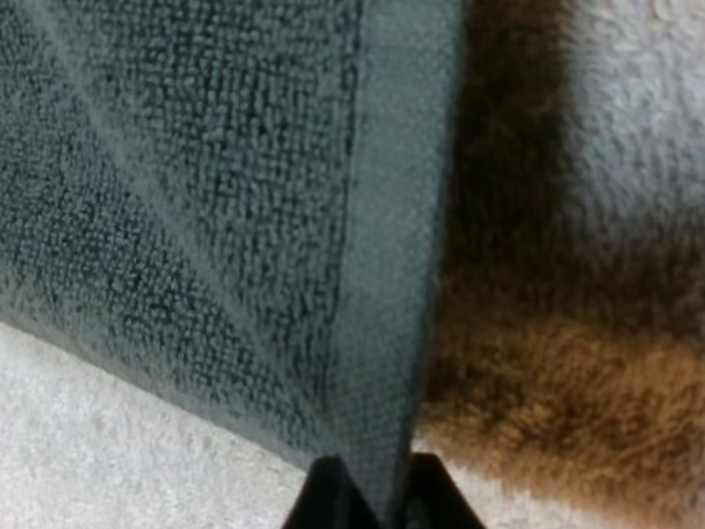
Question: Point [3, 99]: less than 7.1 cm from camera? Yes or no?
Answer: no

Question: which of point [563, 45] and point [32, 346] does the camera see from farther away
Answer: point [32, 346]

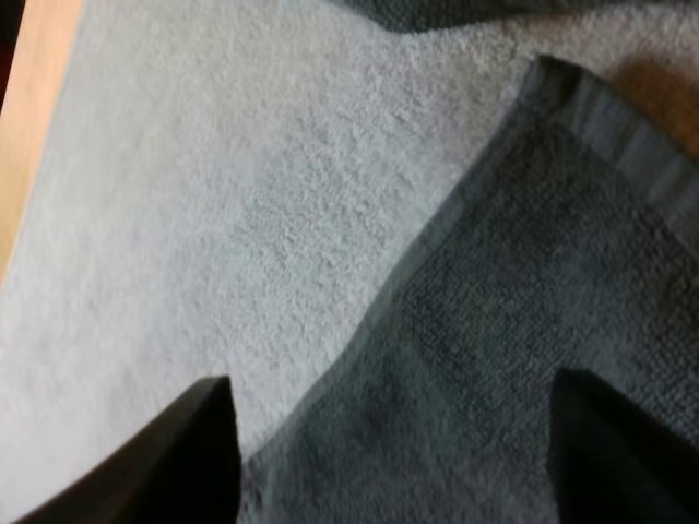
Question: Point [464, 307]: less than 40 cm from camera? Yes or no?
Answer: yes

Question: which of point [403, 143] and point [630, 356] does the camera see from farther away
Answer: point [403, 143]

